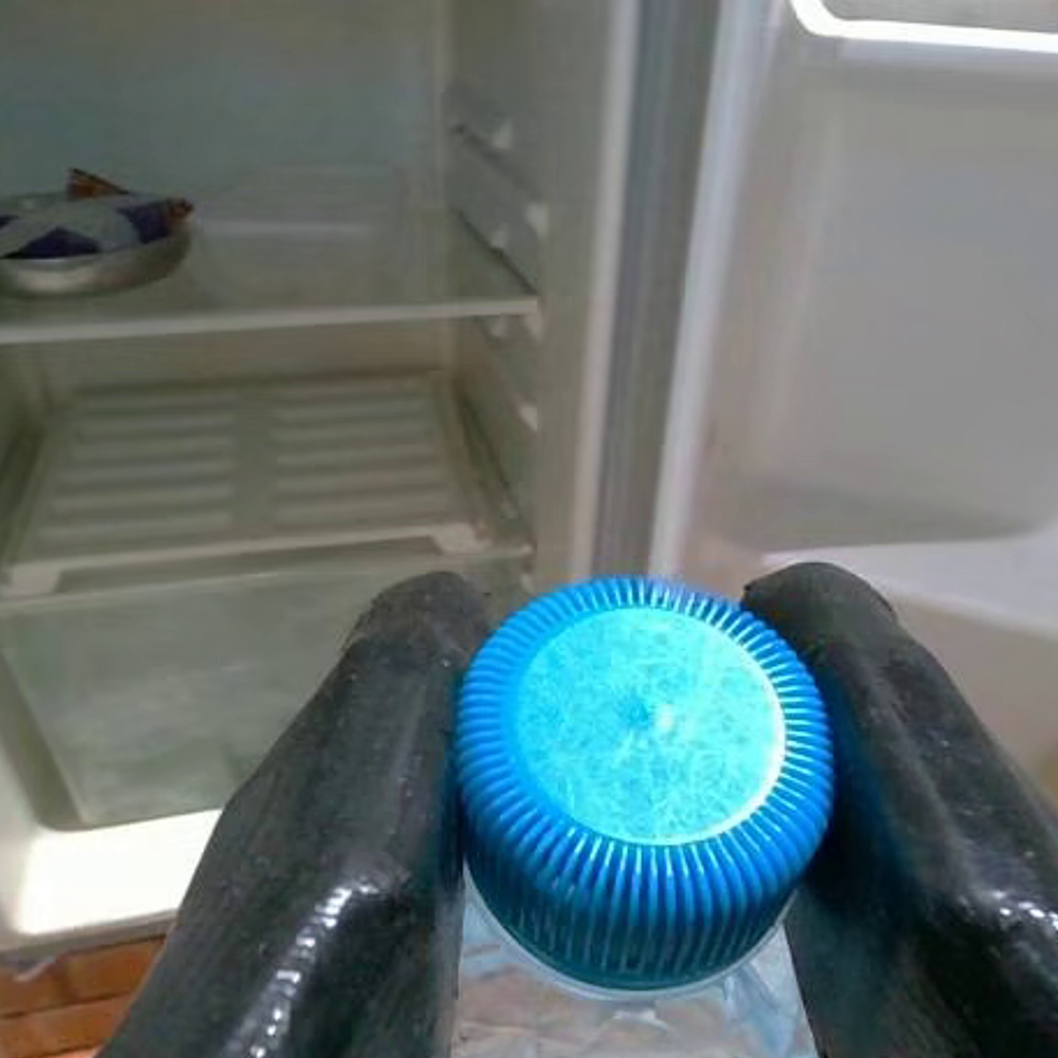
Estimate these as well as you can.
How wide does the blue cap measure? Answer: 29 mm.
